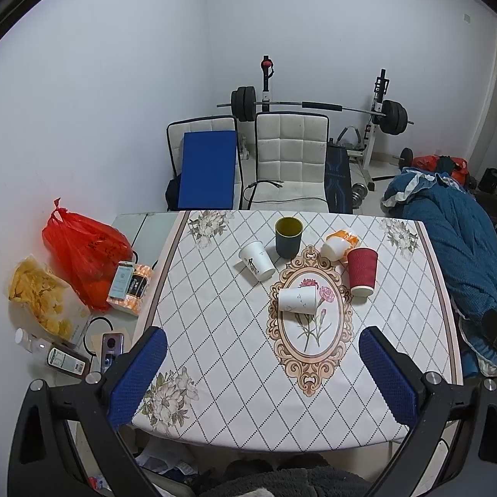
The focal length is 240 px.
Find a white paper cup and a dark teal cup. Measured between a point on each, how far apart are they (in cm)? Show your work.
White paper cup: pixel (254, 255), depth ≈ 59.2 cm
Dark teal cup: pixel (288, 229), depth ≈ 61.8 cm
Offset in the image plane ≈ 11.3 cm
Depth offset = 61.8 - 59.2 = 2.6 cm
Total distance = √(offset in the image plane² + depth offset²) = √(11.3² + 2.6²) = 11.6 cm
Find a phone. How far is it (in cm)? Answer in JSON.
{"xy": [113, 340], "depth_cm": 51.5}
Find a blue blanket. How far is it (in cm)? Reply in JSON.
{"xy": [429, 205], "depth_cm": 133.4}
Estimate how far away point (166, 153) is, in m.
1.150
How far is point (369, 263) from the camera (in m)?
0.549
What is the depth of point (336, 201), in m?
1.650
